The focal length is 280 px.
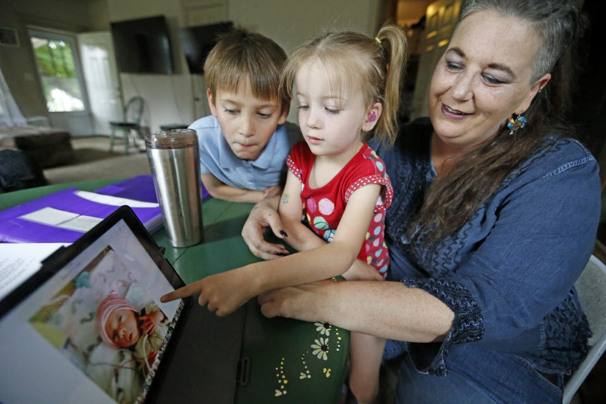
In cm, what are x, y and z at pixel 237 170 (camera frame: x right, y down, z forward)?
(-27, -13, 115)

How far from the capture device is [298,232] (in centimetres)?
88

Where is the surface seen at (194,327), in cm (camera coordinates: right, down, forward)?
(-20, 24, 52)

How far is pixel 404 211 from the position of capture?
101cm

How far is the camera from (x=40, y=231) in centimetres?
73

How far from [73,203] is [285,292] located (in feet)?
2.57

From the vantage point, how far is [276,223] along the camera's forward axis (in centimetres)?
85

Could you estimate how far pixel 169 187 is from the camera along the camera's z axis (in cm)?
69

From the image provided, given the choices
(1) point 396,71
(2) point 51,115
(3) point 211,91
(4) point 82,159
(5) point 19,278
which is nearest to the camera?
(5) point 19,278

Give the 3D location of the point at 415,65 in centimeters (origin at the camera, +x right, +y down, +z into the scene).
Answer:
(179, -217, 443)

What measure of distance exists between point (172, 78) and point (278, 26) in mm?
2745

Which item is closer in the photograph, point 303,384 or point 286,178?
point 303,384

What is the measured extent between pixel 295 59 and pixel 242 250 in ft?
1.80

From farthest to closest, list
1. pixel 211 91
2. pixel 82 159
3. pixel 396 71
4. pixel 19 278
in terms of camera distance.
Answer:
pixel 82 159 > pixel 211 91 > pixel 396 71 > pixel 19 278

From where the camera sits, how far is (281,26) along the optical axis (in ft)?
12.9

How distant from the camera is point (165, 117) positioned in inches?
231

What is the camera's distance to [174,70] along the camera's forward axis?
540cm

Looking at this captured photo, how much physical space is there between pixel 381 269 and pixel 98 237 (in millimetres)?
860

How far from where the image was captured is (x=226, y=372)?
1.49 ft

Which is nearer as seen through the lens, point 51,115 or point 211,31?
point 211,31

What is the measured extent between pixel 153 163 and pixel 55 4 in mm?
8779

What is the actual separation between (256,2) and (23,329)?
4.85m
